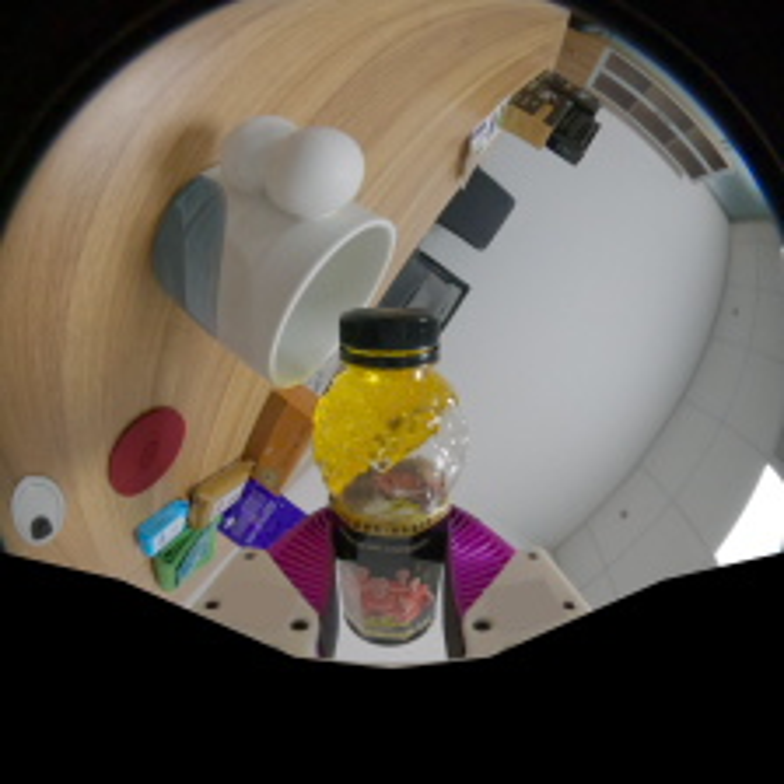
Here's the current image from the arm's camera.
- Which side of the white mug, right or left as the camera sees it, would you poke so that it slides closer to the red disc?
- Right
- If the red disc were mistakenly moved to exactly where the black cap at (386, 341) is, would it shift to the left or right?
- Right
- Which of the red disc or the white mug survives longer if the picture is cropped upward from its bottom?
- The white mug
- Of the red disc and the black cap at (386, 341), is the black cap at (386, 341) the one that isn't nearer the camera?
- No
